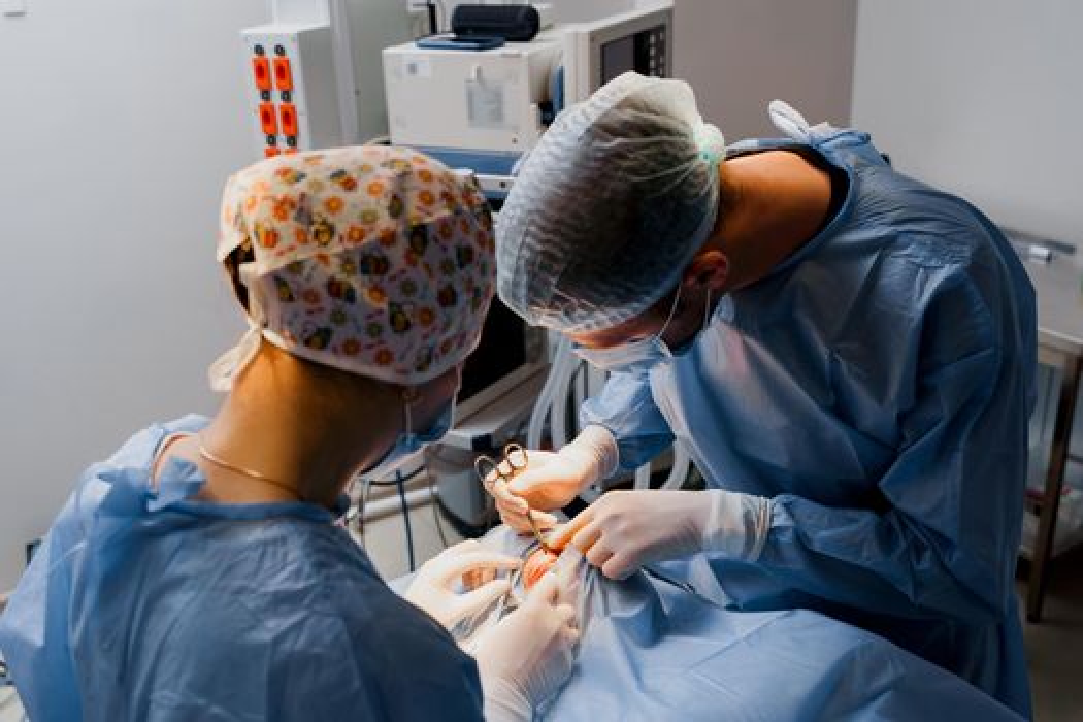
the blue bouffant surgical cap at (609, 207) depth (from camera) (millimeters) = 1386
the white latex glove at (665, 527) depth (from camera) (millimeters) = 1550
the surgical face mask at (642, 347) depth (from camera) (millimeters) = 1509
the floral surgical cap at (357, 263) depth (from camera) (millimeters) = 1163
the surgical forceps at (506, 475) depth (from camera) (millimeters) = 1745
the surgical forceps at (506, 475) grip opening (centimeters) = 5.6
